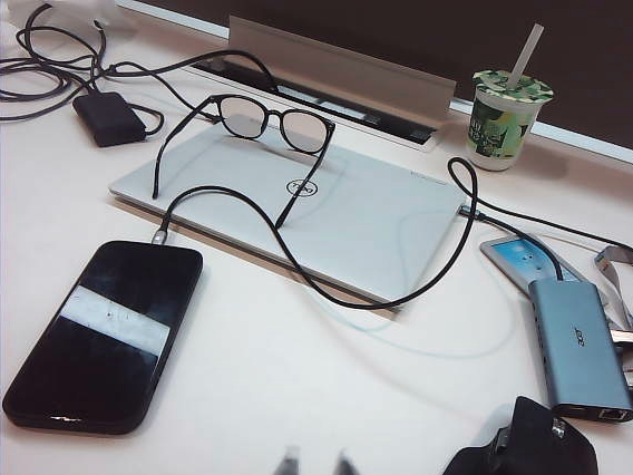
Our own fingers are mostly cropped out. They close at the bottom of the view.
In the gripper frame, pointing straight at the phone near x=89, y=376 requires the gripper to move down.
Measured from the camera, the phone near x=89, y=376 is 31.6 cm away.
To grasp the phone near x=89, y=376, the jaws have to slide left.
